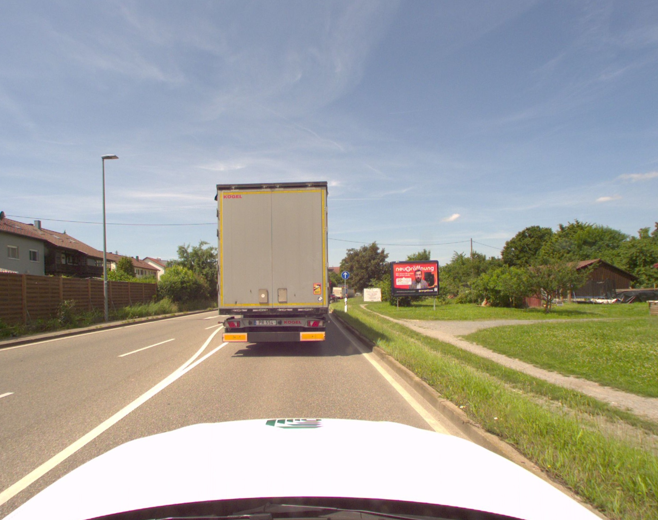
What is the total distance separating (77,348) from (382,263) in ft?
153

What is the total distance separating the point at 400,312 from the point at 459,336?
12.9 meters

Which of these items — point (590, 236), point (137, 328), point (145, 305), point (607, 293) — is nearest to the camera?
point (137, 328)

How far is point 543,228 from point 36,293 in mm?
73850

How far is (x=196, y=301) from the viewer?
26.5 metres

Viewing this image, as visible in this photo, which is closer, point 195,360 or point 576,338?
point 195,360

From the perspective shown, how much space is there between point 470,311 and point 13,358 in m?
26.4

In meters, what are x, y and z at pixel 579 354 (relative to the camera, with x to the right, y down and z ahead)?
(6.40, 2.47, 9.55)

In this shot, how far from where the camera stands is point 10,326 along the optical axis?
1018 centimetres

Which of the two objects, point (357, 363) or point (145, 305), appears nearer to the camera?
point (357, 363)

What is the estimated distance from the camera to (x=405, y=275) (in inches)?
1132

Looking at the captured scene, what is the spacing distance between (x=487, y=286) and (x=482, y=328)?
14.6 metres

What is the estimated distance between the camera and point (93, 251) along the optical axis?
144 ft

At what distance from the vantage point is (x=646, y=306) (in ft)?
106

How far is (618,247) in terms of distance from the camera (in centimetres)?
5255

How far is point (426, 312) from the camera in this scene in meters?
26.4

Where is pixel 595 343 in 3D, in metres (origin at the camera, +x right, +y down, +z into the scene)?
(7.68, 2.46, 10.85)

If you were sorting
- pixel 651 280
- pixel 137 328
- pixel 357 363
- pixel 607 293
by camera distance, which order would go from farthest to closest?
1. pixel 651 280
2. pixel 607 293
3. pixel 137 328
4. pixel 357 363

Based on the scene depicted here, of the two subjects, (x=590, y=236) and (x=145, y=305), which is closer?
(x=145, y=305)

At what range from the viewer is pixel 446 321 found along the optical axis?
21.7 meters

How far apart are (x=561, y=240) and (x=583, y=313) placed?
36.4 meters

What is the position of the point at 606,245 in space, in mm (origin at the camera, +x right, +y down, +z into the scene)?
(37479, -1700, 52212)

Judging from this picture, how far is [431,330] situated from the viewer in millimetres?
16011
